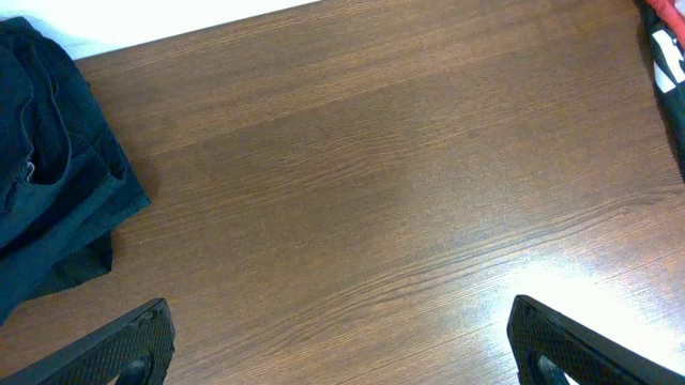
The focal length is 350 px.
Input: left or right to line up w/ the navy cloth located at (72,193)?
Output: left
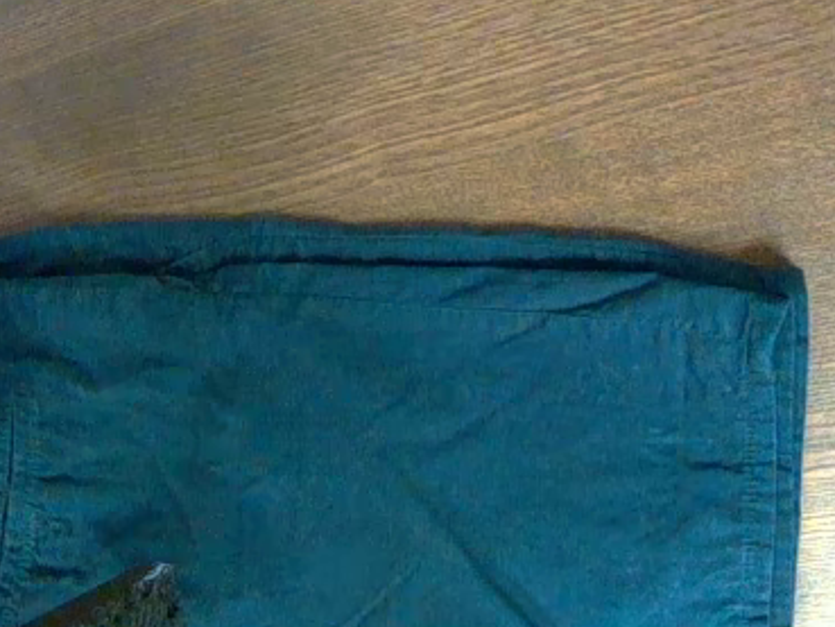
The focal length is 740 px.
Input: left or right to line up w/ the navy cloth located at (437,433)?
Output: left
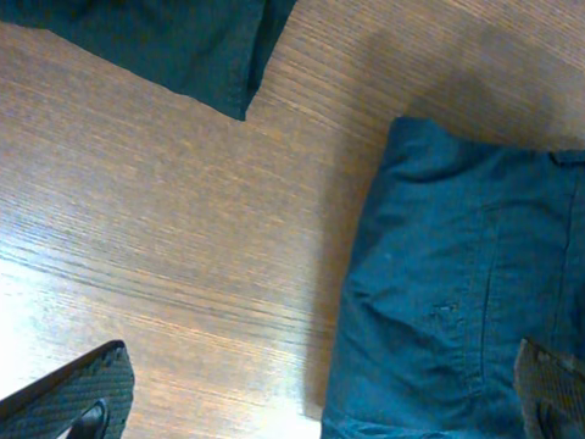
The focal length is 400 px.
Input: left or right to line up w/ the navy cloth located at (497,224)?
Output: right
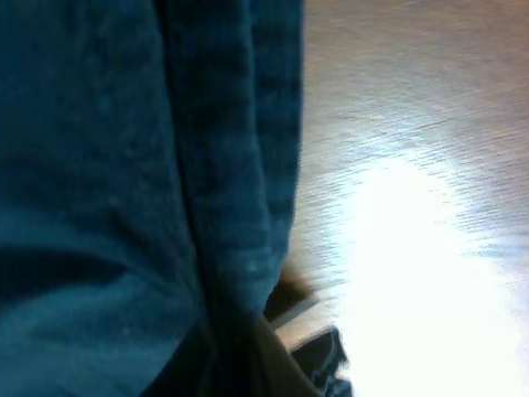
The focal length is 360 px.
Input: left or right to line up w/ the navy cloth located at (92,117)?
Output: left
